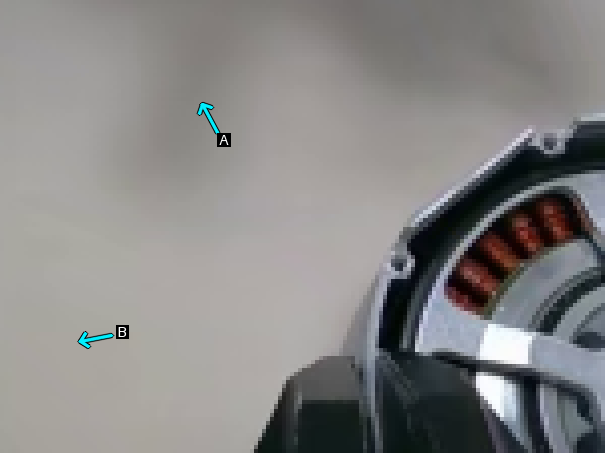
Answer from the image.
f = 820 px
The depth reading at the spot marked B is 12 cm.
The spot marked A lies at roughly 14 cm from the camera.
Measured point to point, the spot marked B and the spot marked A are 5 cm apart.
